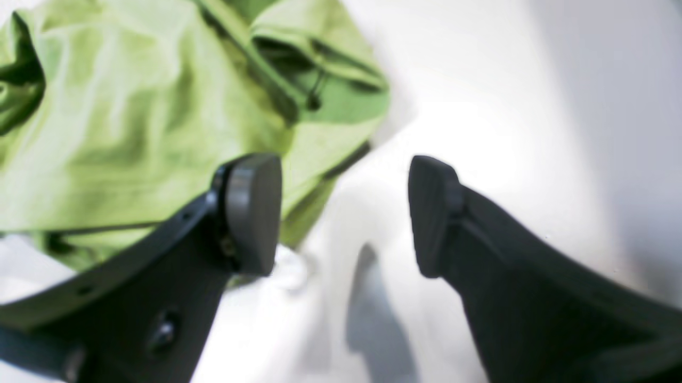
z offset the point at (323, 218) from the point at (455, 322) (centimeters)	2.5
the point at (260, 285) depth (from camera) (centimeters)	14.4
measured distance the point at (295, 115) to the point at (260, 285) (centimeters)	10.3
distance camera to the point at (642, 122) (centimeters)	16.2
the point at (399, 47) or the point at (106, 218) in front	point at (106, 218)
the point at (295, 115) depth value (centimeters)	18.4
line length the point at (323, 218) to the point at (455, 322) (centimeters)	7.9
